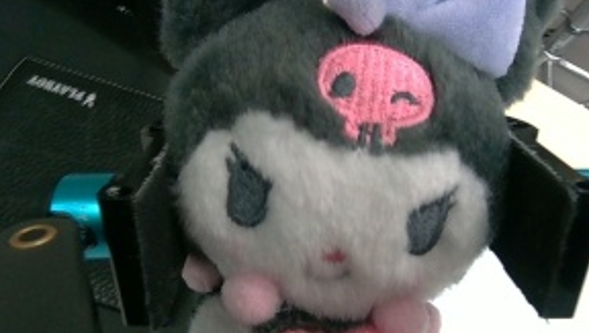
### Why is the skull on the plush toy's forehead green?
The skull on its forehead is actually pink, not green.

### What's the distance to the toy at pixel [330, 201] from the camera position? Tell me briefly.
The toy at pixel [330, 201] appears at a camera distance of 7.8cm.

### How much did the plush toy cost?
I can't tell its price from the photo.

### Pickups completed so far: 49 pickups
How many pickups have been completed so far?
49 pickups.

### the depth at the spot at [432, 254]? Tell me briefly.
From the viewpoint of this photo, the spot at [432, 254] is 8.2cm away.

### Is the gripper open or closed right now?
The gripper is open, with its jaws spread apart on either side of a plush toy.

